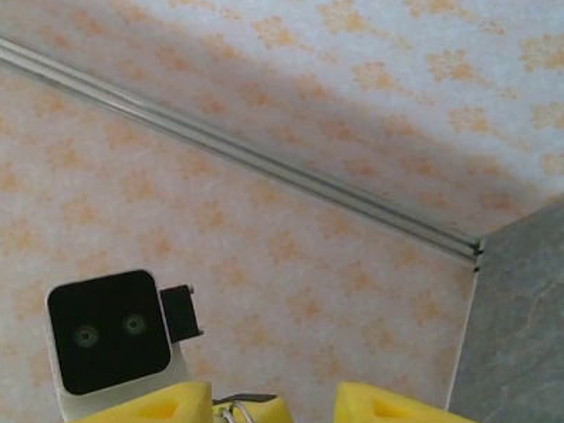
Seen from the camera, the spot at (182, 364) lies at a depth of 22.0 cm.
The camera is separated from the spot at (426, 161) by 75.8 cm.
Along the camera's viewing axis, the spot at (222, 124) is 87.0 cm out.
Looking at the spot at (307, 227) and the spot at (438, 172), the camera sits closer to the spot at (438, 172).
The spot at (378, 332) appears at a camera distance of 86.8 cm.
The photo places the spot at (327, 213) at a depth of 90.8 cm.
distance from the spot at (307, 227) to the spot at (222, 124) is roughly 21.3 cm
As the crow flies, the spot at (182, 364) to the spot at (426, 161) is 60.2 cm.
